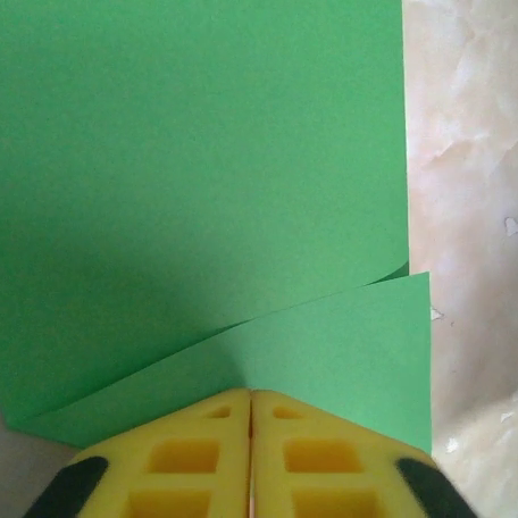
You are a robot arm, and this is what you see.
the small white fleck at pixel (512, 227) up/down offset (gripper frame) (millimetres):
10 up
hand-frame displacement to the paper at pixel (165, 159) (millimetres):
15 to the left; 52 up; 6 forward
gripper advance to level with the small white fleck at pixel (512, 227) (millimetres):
75
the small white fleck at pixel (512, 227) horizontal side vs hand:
right
